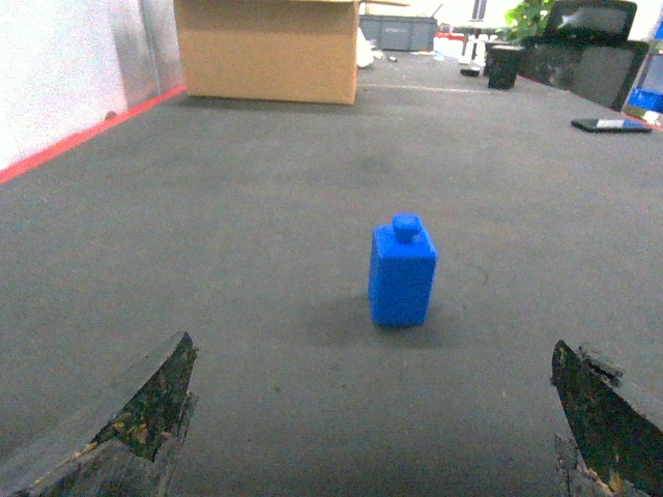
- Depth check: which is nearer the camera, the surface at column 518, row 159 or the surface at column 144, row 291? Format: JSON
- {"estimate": "surface at column 144, row 291"}
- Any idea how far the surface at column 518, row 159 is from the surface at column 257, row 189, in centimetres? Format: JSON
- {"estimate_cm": 49.6}
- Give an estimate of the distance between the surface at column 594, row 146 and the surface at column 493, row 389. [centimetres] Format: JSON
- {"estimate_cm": 79.8}
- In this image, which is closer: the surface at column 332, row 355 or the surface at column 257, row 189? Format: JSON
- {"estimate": "surface at column 332, row 355"}
